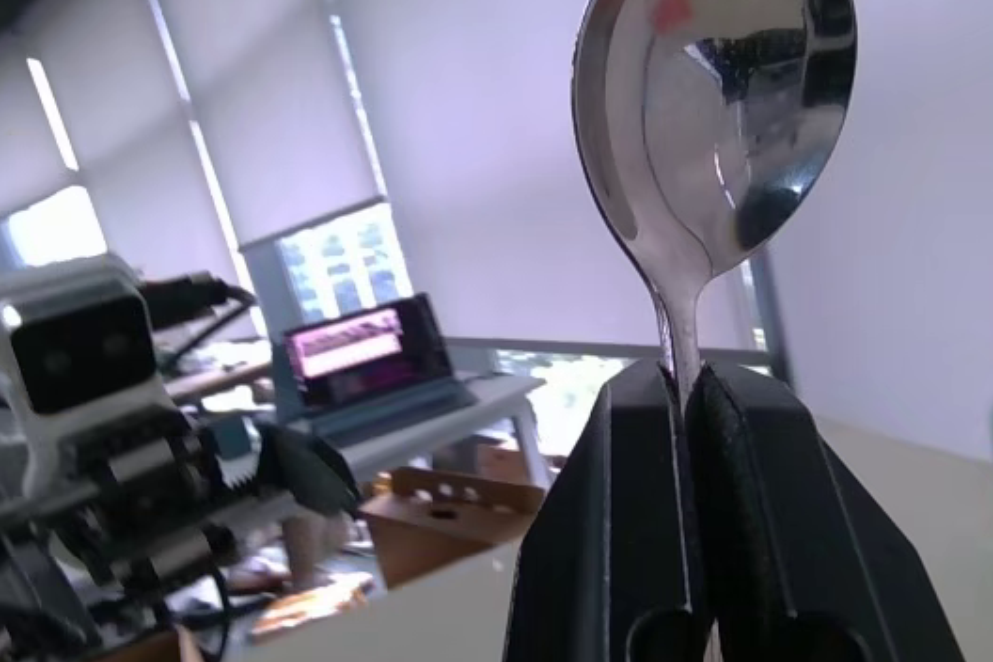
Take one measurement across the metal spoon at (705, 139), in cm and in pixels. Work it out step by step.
Physical size ≈ 3.9 cm
Opposite edges: (575, 74), (810, 191)
Apparent size = √((810 − 575)² + (191 − 74)²) = 263 px
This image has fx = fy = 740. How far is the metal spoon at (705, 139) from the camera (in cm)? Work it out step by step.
Depth = focal length × physical size / apparent size = 740 × 3.9 / 263 = 11.0 cm
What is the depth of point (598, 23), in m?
0.10
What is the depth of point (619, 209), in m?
0.11
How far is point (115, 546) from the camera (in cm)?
23.8
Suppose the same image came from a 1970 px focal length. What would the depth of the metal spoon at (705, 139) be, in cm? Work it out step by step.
Depth = focal length × physical size / apparent size = 1970 × 3.9 / 263 = 29.2 cm
